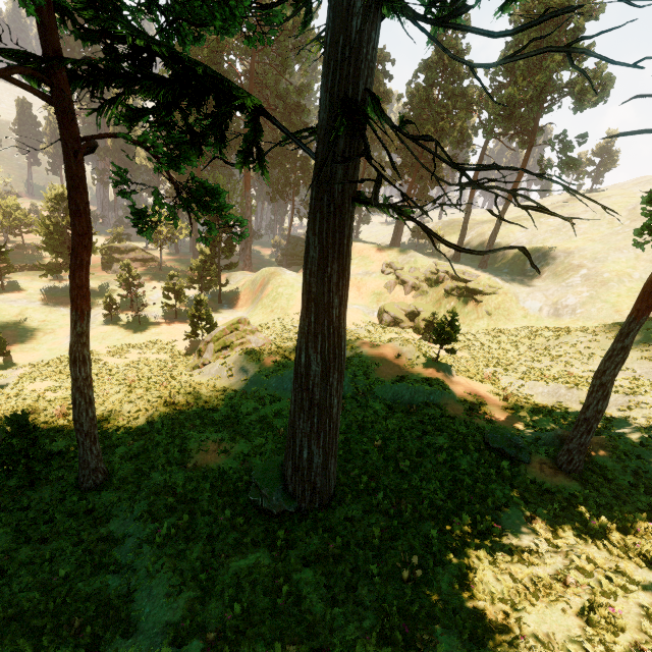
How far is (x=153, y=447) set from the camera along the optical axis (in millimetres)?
15422

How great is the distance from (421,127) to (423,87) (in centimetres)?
484

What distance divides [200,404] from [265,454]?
282 inches

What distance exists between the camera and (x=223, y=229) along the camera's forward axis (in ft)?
145

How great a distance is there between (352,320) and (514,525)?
97.5 feet

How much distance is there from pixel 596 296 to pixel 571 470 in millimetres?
30259

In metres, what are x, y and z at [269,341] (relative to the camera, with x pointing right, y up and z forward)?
(-5.02, -1.40, 28.92)

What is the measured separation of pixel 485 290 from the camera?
3791 cm

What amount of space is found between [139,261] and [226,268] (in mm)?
20092

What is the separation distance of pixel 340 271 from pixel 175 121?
7.81 metres

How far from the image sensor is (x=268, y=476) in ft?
38.9

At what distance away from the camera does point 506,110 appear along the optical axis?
3653 centimetres

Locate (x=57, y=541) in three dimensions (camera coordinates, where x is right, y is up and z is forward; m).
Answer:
(-9.03, -7.25, 10.97)

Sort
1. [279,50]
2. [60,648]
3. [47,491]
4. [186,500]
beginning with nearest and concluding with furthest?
1. [60,648]
2. [186,500]
3. [47,491]
4. [279,50]

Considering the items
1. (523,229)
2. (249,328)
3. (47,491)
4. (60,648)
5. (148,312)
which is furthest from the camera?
(523,229)

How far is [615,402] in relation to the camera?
54.1ft

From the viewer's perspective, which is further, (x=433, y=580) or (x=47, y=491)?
(x=47, y=491)

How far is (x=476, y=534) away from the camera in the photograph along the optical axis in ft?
33.0

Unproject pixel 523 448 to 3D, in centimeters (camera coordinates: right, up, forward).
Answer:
(800, -498, 1323)

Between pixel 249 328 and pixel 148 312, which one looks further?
pixel 148 312

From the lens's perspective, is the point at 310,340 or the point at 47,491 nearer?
the point at 310,340

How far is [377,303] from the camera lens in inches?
1731

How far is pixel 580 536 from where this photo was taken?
30.8ft
